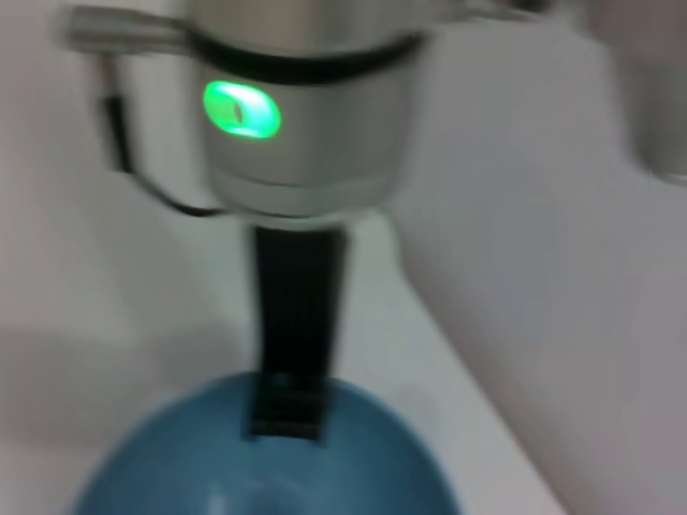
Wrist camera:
the spot at pixel (510,497) distance from lens: 45.5 cm
the spot at pixel (585,483) z distance from camera: 48.9 cm
Distance (the spot at pixel (41,234), the spot at pixel (510,497)): 35.2 cm
camera range to the spot at pixel (73,486): 32.8 cm
Distance (the spot at pixel (20,49), the spot at pixel (585,483)): 51.6 cm
measured distance the spot at pixel (3,278) to the spot at pixel (73,486): 12.3 cm
